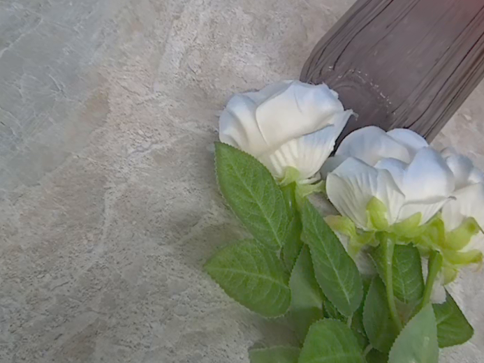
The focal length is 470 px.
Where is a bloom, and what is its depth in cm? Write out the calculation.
Pixel: (285, 121)
Opposite edges: (243, 93), (330, 151)
Size in the image = sqrt((330 - 243)^2 + (151 - 93)^2) = 105 px
Real size: about 5.7 cm
Depth = focal length * real size / size in the image = 470 * 5.7 / 105 = 25.5 cm
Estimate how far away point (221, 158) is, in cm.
23.9
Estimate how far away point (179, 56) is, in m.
0.309
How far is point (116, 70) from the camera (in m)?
0.284
